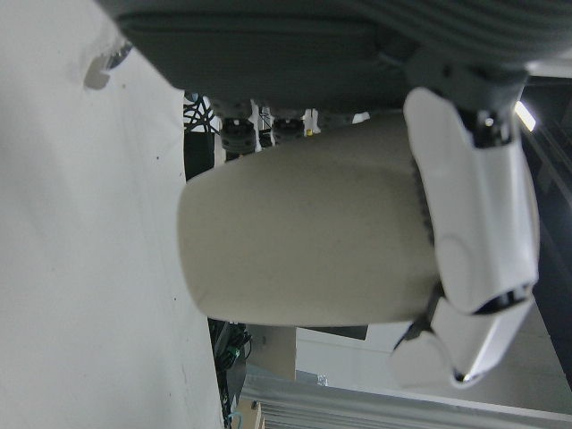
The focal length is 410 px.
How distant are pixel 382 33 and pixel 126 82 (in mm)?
424

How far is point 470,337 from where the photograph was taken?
0.087m

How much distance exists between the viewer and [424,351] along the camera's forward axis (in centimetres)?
10.0

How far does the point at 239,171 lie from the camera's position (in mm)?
124

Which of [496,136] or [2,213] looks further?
[2,213]

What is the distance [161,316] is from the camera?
1.948 ft

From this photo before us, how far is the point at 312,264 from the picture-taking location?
4.33 inches

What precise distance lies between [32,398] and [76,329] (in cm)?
6.8

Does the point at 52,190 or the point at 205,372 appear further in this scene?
the point at 205,372

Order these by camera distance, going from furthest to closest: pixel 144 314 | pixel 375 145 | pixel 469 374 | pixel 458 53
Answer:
pixel 144 314
pixel 375 145
pixel 469 374
pixel 458 53

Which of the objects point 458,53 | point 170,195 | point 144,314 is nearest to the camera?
point 458,53

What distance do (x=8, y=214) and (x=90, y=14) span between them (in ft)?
0.629

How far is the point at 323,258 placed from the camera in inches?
4.28

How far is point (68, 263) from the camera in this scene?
0.376m

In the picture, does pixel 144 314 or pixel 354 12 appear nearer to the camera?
pixel 354 12

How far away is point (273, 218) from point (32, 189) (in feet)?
0.940

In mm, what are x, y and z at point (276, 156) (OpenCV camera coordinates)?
(-3, -16, 121)

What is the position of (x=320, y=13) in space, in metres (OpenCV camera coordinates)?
(0.006, -0.034, 0.070)

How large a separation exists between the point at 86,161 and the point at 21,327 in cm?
15.3

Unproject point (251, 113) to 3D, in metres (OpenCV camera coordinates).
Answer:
(-0.013, -0.035, 0.147)

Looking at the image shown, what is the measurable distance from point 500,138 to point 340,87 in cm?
3.4

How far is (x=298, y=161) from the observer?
0.117 meters

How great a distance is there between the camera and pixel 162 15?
72 millimetres
